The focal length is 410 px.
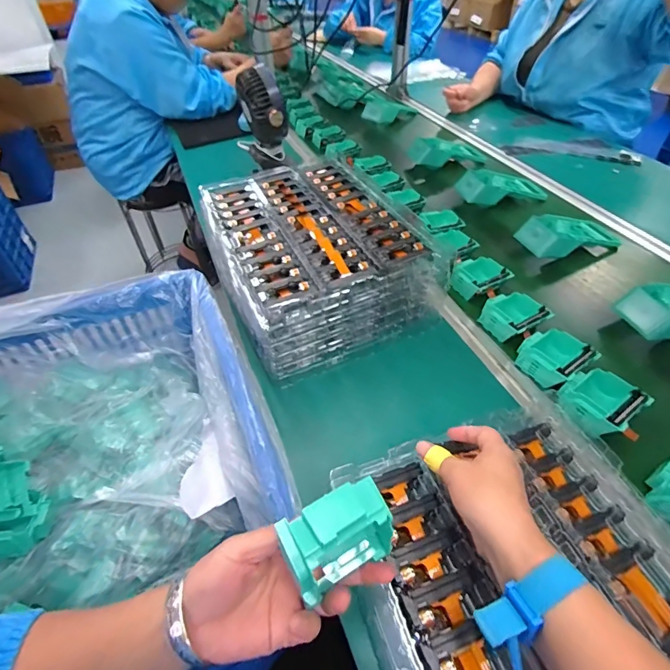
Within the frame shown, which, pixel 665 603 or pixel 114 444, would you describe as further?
pixel 114 444

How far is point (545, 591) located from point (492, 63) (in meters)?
1.631

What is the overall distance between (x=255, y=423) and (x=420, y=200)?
0.608 m

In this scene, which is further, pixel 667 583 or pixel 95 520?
pixel 95 520

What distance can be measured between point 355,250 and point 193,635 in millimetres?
442

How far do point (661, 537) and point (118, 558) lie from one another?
0.571 metres

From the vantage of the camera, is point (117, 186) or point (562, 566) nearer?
point (562, 566)

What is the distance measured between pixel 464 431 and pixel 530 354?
0.219 meters

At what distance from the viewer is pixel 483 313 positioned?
0.629m

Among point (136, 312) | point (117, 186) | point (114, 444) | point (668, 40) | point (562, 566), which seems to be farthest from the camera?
point (117, 186)

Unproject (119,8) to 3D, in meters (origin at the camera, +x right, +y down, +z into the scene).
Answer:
(-0.608, -0.919, 1.147)

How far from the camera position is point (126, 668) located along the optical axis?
26.9 cm

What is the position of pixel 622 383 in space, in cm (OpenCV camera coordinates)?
(36.2, 6.1, 51.2)

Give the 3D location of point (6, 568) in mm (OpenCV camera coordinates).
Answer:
(-373, 266, 462)

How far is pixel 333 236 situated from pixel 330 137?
65.4cm

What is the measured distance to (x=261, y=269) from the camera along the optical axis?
0.550 meters

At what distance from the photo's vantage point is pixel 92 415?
57.7 cm

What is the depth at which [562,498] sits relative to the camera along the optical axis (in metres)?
0.406

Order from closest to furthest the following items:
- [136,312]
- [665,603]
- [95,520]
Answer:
[665,603] < [95,520] < [136,312]

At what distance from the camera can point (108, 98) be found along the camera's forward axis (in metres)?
1.240

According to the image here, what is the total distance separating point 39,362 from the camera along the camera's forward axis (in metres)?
0.622

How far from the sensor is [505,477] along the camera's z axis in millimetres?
308

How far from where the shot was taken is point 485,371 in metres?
0.573
